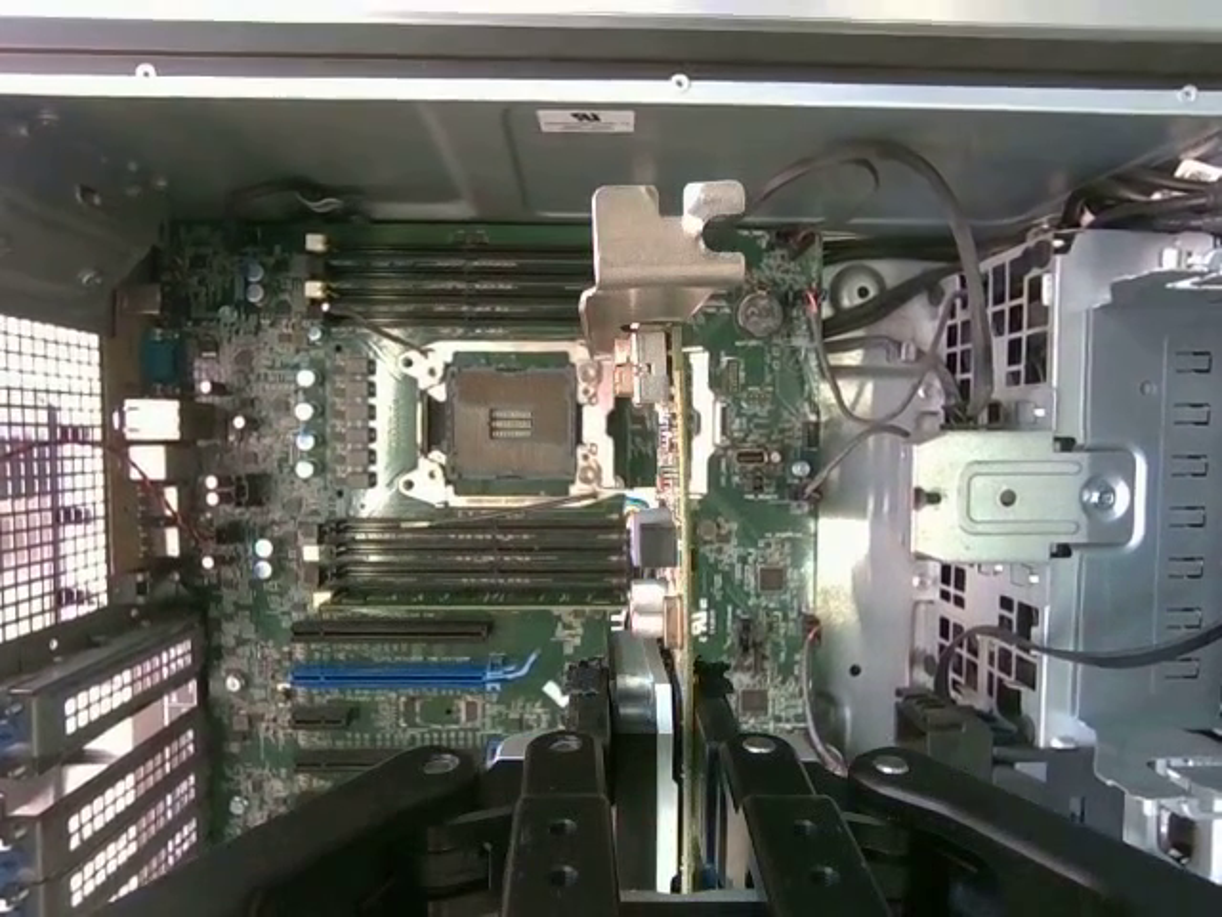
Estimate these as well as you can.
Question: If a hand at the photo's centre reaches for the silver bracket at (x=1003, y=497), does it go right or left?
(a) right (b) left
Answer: a

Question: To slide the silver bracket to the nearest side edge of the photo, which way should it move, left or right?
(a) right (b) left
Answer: a

